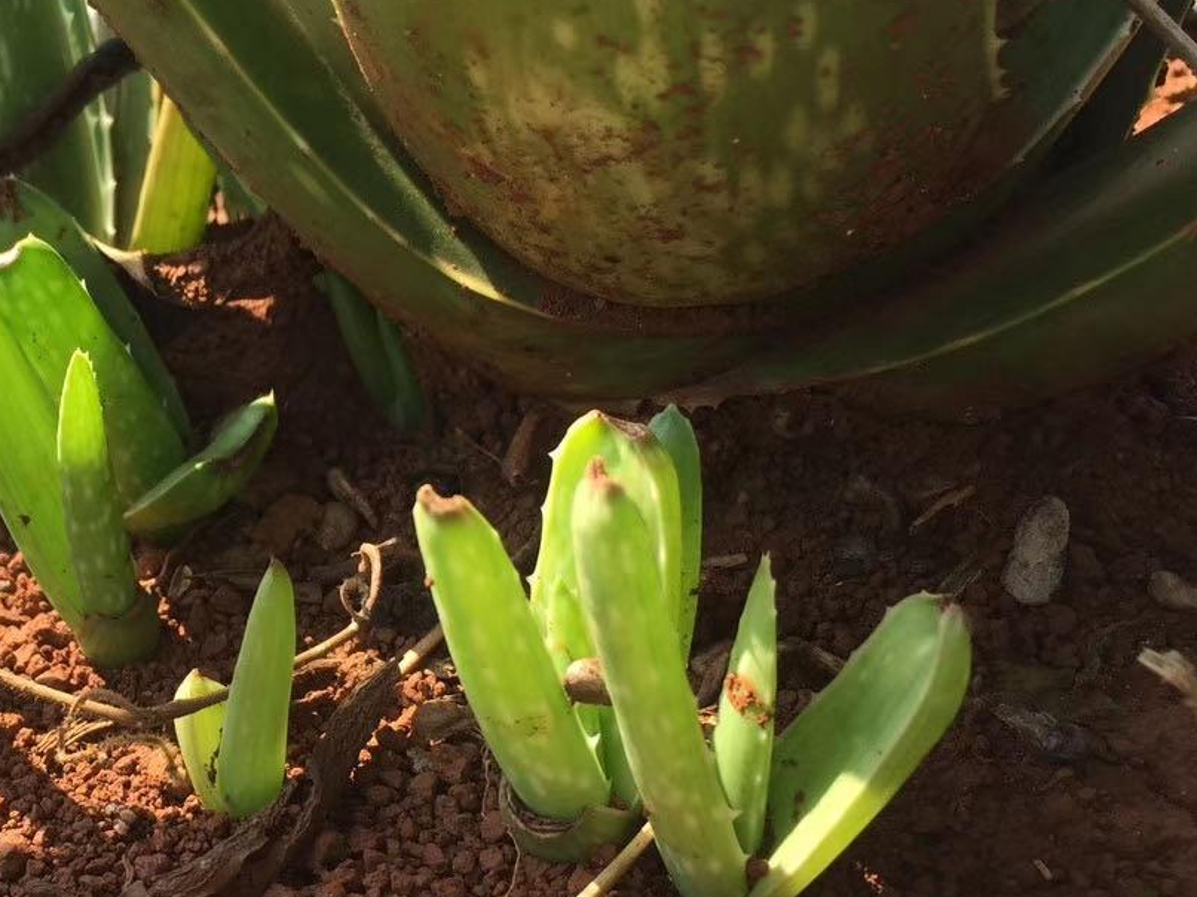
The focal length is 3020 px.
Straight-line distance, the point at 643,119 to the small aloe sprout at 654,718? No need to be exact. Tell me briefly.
I get 9 centimetres.
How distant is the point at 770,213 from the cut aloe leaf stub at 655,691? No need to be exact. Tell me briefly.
Just about 8 centimetres.
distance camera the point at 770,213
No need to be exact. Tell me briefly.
It's about 45 centimetres away.
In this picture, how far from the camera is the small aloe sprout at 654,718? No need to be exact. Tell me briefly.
It's 41 centimetres away.
